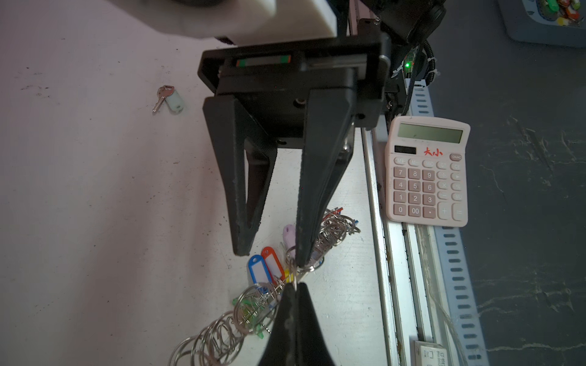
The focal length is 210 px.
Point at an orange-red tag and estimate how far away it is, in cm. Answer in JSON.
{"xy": [273, 262], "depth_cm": 27.7}
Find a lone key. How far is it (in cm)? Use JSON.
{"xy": [171, 99], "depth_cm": 33.8}
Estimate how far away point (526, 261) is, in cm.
30.1
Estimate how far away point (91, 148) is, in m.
0.313
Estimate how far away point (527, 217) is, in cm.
31.9
